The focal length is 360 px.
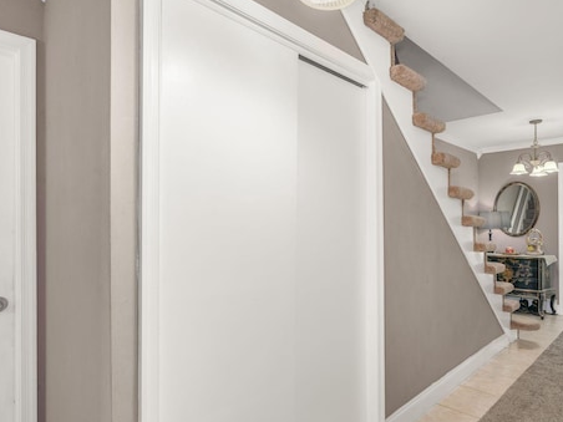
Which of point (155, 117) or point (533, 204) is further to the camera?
point (533, 204)

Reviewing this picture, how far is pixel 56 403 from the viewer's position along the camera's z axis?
1.58m

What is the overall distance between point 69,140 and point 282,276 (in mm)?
980

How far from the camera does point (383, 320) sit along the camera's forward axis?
197 cm

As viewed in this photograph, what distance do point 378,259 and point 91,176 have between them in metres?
1.41

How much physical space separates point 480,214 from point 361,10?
4.39m

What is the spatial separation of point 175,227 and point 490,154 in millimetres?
5806

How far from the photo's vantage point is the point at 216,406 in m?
1.28

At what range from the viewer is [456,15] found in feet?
7.00

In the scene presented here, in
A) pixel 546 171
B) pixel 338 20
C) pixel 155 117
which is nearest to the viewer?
pixel 155 117

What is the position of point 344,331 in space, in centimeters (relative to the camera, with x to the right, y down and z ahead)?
(33, 62, 186)

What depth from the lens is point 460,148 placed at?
17.5 feet

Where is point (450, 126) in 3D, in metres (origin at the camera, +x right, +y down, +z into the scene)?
(2.11, -1.06, 4.44)

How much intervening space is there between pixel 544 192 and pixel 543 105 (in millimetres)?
1936

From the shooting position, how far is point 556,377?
2.75m

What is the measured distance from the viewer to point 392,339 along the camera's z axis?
81.5 inches

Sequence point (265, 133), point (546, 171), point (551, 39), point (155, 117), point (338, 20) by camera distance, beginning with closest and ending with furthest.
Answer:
point (155, 117) < point (265, 133) < point (338, 20) < point (551, 39) < point (546, 171)

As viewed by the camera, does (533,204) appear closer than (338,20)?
No

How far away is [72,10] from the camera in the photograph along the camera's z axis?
1404 mm

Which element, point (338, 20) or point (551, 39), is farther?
point (551, 39)

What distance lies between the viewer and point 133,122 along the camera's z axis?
1.12 metres

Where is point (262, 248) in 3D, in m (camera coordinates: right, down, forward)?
(-0.07, 0.15, 1.43)

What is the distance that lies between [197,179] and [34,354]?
1248 millimetres
